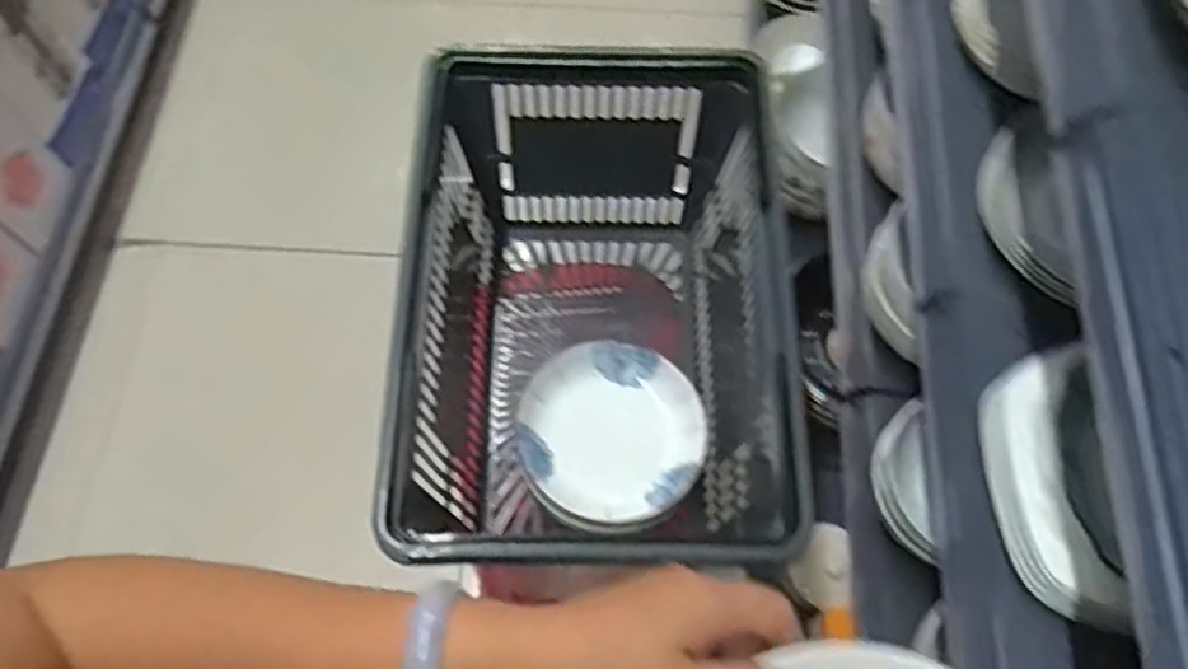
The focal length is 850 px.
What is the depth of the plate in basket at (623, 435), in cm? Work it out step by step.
Edge pixels: (513, 437), (709, 435)
Actual span ≈ 18.2 cm
Span in pixels = √((709 − 513)² + (437 − 435)²) = 196 px
Distance from the camera = focal length × actual span / span in pixels = 850 × 18.2 / 196 = 78.9 cm
